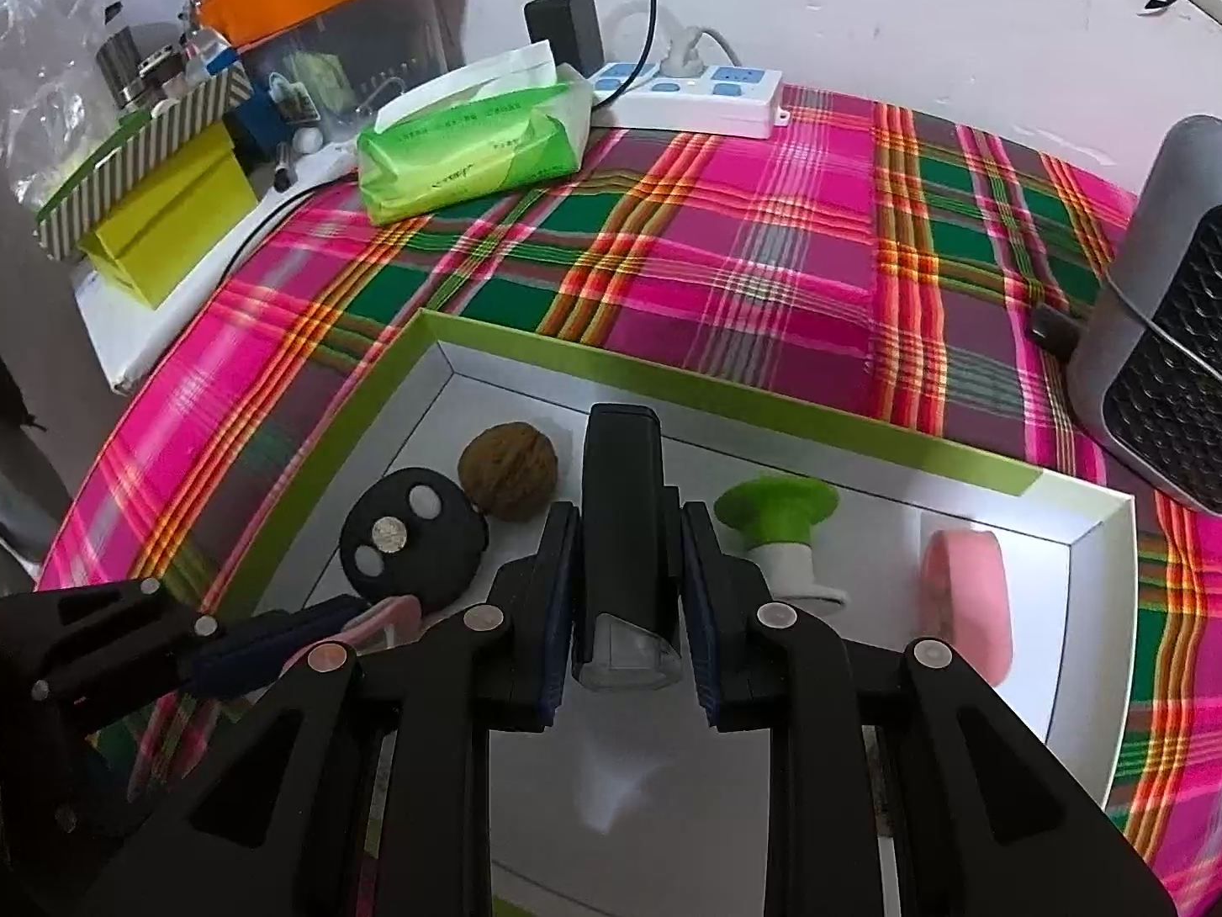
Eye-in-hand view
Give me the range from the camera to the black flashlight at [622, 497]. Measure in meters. 0.111 m.
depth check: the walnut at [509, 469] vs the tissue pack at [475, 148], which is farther The tissue pack.
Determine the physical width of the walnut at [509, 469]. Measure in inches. 1.1 in.
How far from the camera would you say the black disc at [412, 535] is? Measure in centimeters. 13.2 cm.
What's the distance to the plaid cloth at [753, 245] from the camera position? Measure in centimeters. 22.0 cm.
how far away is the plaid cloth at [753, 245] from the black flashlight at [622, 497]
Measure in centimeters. 15.2 cm.
